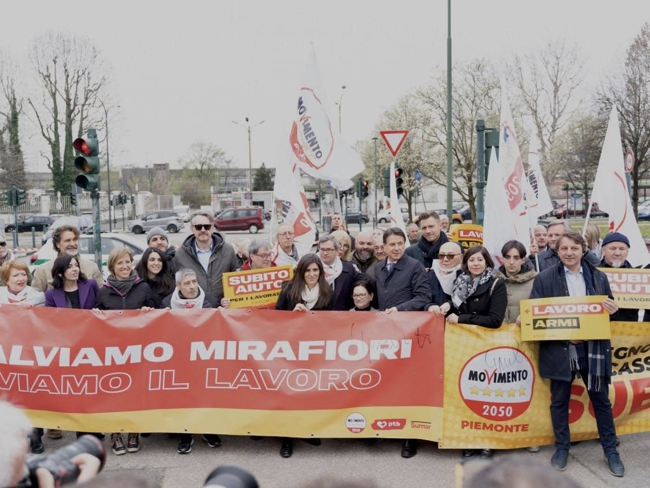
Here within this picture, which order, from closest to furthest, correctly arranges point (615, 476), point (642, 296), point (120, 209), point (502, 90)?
point (615, 476) < point (642, 296) < point (502, 90) < point (120, 209)

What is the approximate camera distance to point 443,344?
5389mm

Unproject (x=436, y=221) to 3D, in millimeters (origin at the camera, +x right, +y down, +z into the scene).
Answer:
(1301, -260, 7506)

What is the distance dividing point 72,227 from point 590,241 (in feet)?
20.0

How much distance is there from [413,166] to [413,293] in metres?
34.2

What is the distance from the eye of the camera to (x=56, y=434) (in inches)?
226

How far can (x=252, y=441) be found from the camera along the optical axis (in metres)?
5.65

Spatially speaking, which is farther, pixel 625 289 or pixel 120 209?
pixel 120 209

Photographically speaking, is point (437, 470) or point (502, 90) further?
point (502, 90)

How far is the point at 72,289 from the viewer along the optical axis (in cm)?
591

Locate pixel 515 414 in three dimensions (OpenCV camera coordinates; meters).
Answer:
(1.57, 1.40, 5.31)

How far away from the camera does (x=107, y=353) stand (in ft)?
18.0

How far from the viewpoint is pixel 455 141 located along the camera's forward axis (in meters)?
34.1

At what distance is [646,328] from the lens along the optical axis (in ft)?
18.4

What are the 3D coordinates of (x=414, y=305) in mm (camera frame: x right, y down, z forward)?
(787, 536, 5637)

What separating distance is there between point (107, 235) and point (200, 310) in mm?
9984

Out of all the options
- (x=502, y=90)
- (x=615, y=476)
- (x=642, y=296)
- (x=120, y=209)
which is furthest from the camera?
(x=120, y=209)

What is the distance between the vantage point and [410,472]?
4.98 meters

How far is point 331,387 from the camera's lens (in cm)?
538

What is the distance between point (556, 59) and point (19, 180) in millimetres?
38382

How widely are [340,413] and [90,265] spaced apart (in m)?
3.27

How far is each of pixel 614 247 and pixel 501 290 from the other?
5.77ft

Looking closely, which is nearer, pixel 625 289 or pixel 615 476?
pixel 615 476
